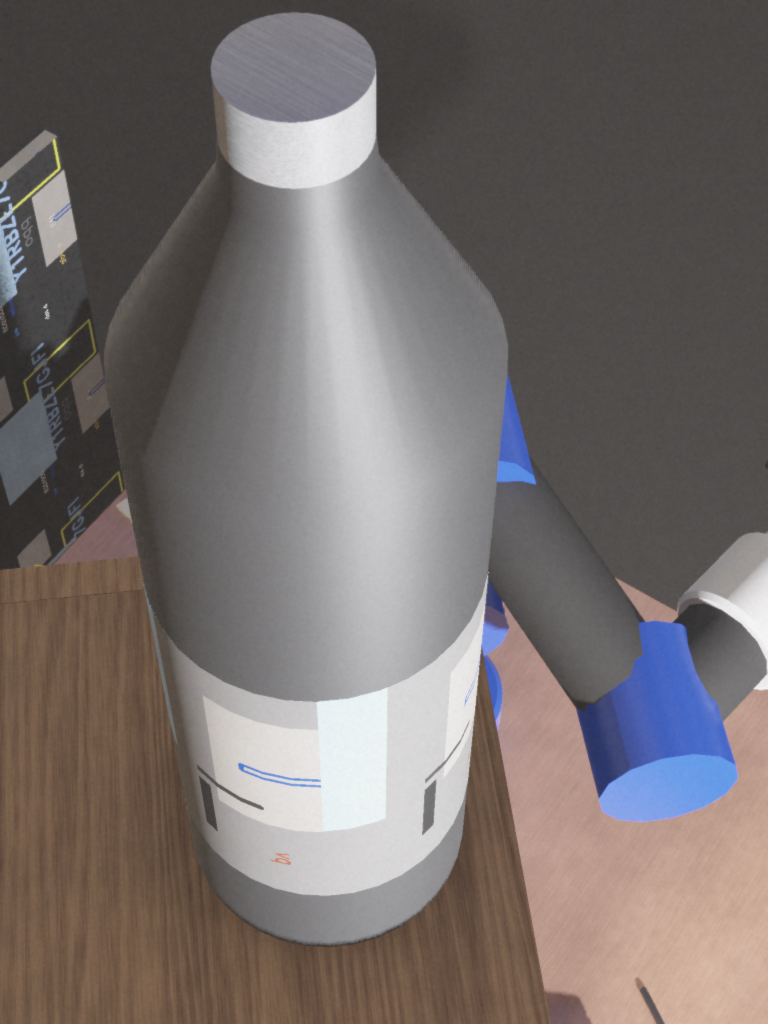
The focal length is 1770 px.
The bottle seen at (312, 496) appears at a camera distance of 14 inches.
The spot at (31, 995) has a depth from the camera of 21 inches.
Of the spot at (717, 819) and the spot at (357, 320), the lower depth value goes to the spot at (357, 320).
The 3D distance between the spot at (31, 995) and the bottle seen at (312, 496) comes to 10 inches.
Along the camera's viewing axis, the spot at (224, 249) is 13 inches out.
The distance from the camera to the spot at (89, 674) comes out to 24 inches.
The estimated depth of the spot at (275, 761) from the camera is 18 inches.
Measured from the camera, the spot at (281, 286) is 13 inches away.
